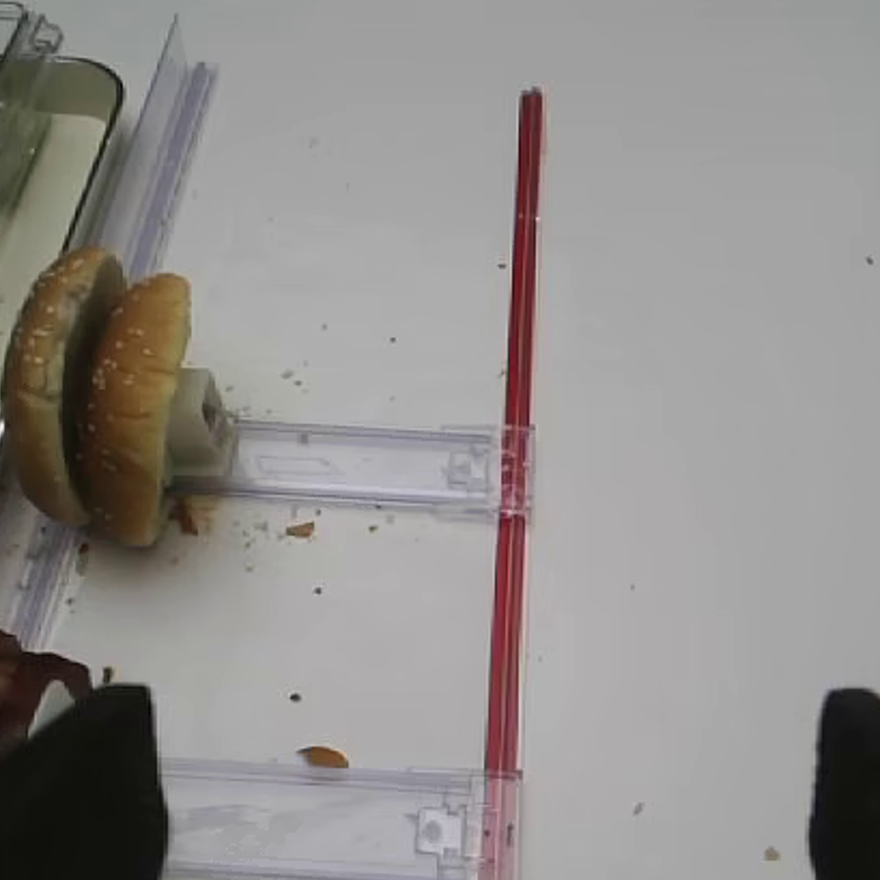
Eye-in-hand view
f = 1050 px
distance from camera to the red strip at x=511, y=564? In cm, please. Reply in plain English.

Measured from the camera, the red strip at x=511, y=564 is 38.1 cm away.

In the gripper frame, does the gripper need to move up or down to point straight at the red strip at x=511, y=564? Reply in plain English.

In the gripper's frame, the vertical direction toward the red strip at x=511, y=564 is down.

